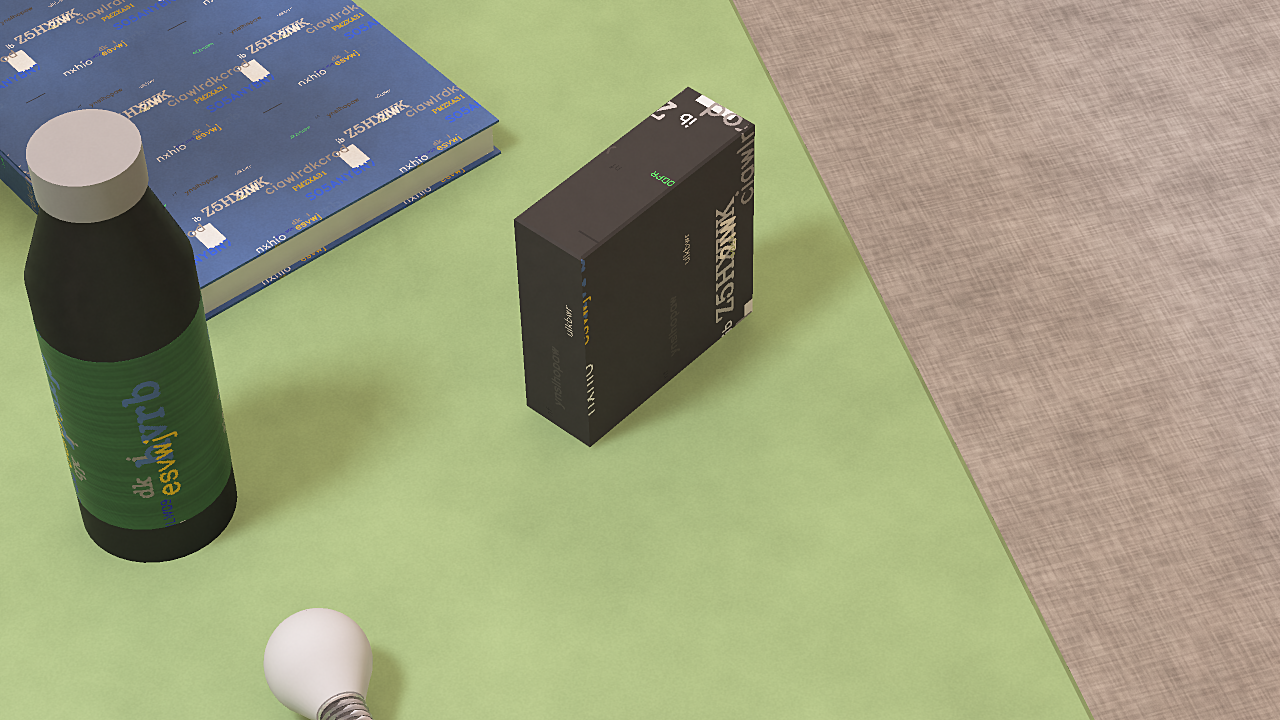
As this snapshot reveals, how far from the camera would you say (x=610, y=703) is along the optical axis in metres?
0.80

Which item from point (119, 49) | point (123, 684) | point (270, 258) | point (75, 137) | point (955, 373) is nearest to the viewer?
point (75, 137)

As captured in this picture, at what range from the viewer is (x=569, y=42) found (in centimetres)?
99.9

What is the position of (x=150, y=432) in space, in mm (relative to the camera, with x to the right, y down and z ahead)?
(-136, 20, 802)

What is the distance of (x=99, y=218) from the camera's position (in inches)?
29.65

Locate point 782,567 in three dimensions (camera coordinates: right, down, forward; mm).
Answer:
(41, 60, 836)

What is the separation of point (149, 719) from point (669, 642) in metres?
0.15

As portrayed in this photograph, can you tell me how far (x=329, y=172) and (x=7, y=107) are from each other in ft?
0.38

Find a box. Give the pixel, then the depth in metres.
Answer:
[636, 264], 0.836 metres

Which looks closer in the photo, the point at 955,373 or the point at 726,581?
the point at 726,581

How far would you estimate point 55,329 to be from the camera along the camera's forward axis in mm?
776

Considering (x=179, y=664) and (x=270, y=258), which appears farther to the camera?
(x=270, y=258)

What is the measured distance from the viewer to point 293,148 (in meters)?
0.94

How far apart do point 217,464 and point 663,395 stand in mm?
140

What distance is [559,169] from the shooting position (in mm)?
954

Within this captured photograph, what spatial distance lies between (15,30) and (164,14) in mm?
51

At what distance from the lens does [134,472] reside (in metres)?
0.81

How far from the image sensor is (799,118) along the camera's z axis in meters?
2.07
